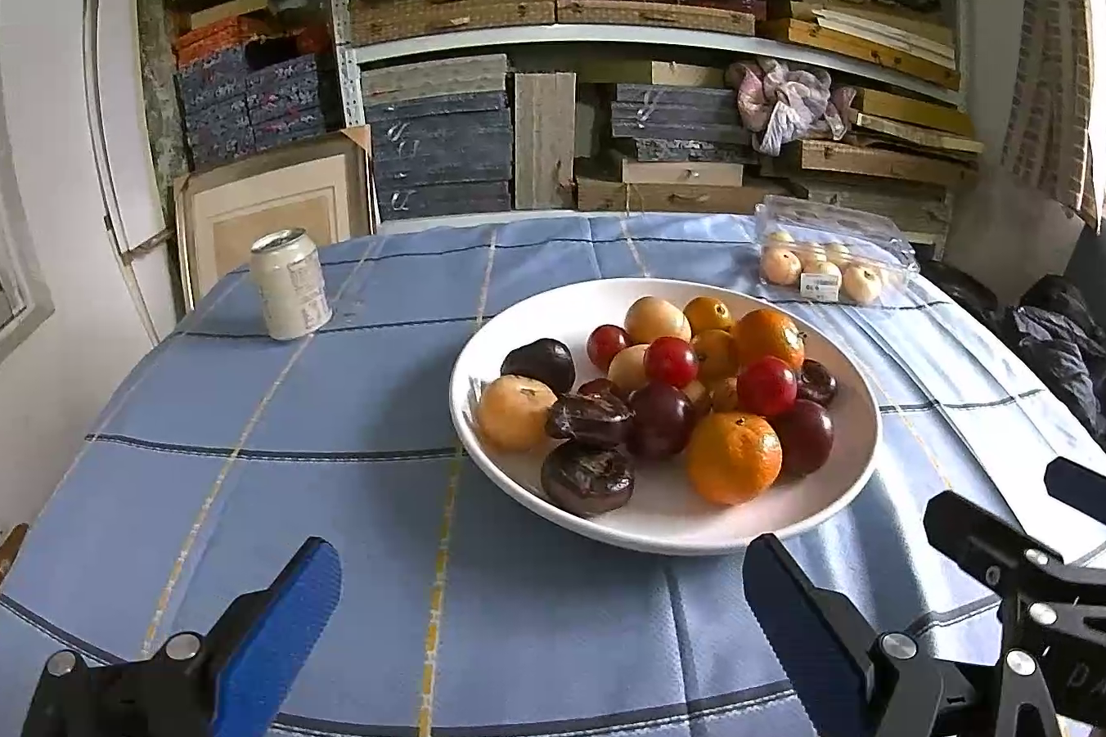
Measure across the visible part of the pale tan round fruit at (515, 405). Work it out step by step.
Actual span ≈ 4.0 cm
Edges: (505, 450), (522, 377)
Span in the image = sqrt((522 - 505)^2 + (450 - 377)^2) = 75 px
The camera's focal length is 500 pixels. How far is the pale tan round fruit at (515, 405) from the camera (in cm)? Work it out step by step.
Depth = focal length * actual span / span in the image = 500 * 4.0 / 75 = 26.7 cm
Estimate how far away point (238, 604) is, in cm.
7.8
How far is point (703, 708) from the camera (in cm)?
16.7
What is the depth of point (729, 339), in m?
0.30
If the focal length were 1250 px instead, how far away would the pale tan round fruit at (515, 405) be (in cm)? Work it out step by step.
Depth = focal length * actual span / span in the image = 1250 * 4.0 / 75 = 66.7 cm
